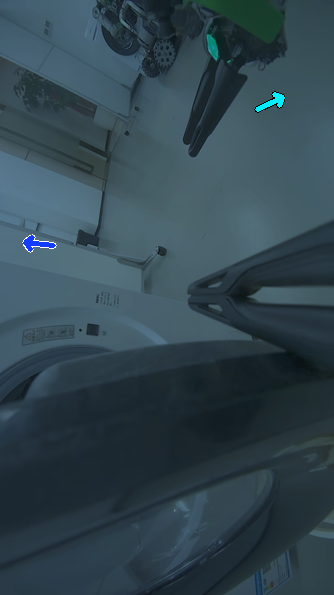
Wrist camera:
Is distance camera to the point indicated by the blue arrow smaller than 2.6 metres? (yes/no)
Yes

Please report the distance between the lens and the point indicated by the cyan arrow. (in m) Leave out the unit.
0.73

